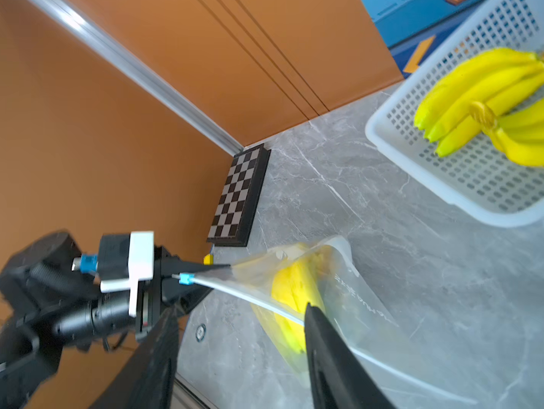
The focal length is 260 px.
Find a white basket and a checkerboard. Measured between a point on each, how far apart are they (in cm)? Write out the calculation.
White basket: pixel (528, 3), depth ~ 40.1 cm
Checkerboard: pixel (233, 212), depth ~ 76.2 cm
Gap in the image plane ~ 59.4 cm
Depth gap = 76.2 - 40.1 = 36.1 cm
Straight-line distance = sqrt(gap in the image plane**2 + depth gap**2) = sqrt(59.4**2 + 36.1**2) = 69.5 cm
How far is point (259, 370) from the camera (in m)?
0.495
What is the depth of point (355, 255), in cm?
47.2
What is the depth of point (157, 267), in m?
0.279
